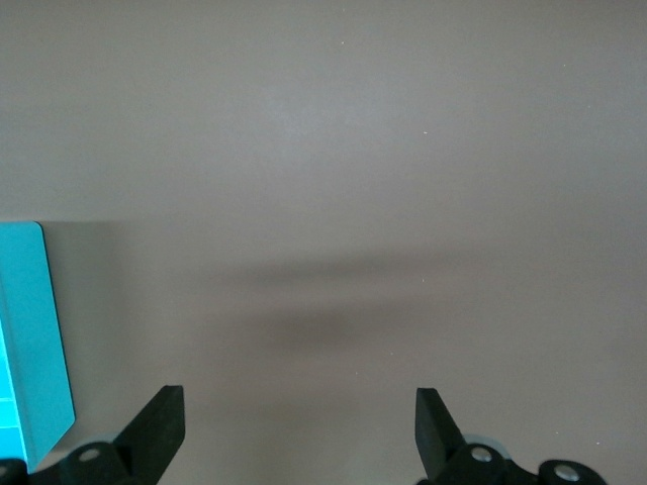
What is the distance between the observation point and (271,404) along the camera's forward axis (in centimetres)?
57.4

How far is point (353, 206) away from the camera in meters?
0.52

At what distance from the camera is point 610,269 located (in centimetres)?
53.7

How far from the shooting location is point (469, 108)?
0.50 metres

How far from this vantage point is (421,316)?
1.804ft

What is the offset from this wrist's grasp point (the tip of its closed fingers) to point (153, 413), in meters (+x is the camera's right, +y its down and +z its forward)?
(-0.046, -0.008, -0.038)

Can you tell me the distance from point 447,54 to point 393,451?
56.2cm

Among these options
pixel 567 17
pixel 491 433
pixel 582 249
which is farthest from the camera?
pixel 491 433

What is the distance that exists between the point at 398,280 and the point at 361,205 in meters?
0.12

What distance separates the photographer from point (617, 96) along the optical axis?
497 millimetres

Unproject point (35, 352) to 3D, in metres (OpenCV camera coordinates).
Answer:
(-0.376, 0.136, 0.502)

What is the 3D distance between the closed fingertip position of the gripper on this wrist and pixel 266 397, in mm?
445

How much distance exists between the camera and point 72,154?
1.680ft

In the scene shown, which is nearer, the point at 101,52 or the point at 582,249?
the point at 101,52

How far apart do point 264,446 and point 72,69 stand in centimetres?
58.2

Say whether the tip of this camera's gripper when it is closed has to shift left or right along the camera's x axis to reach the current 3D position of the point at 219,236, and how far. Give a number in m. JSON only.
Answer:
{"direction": "left", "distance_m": 0.134}

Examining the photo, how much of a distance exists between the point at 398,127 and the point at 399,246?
155 mm

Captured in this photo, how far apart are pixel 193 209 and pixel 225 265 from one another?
0.283ft

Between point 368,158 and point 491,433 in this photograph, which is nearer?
point 368,158

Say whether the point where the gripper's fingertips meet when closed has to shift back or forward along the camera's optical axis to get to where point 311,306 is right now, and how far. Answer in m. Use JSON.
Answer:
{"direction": "forward", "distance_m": 0.383}

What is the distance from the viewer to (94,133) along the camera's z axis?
50.7 cm

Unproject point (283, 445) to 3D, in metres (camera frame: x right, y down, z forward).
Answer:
(-0.065, 0.298, 0.586)

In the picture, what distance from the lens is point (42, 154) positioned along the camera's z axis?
0.51m

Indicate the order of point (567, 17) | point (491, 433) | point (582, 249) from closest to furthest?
point (567, 17), point (582, 249), point (491, 433)

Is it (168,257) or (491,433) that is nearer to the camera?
(168,257)

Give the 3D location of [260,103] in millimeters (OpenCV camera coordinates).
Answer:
(-85, -184, 500)

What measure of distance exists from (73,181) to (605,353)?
778 millimetres
